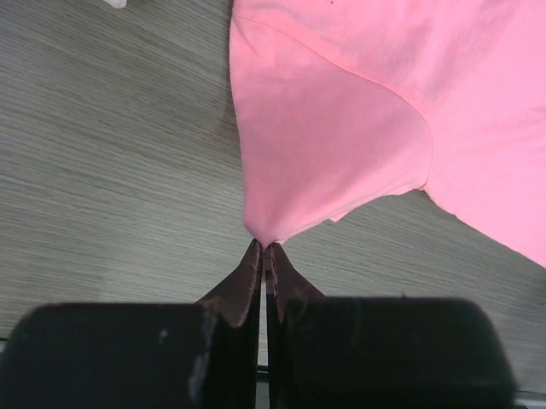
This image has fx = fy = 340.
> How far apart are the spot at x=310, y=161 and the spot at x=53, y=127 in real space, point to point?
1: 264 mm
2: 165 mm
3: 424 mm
2
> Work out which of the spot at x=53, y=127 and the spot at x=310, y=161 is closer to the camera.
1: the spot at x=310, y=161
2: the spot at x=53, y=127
2
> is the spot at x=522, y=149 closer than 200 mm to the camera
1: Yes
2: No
2
